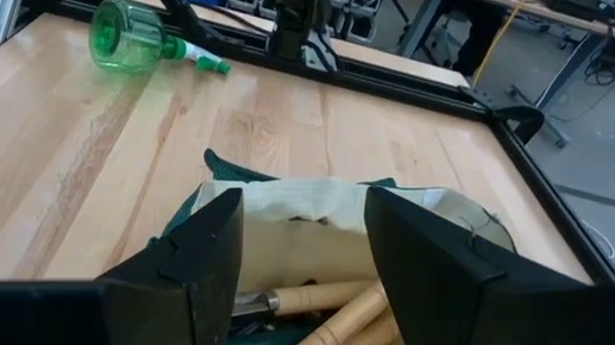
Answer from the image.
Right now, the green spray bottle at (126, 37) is 0.394 metres from the gripper tips.
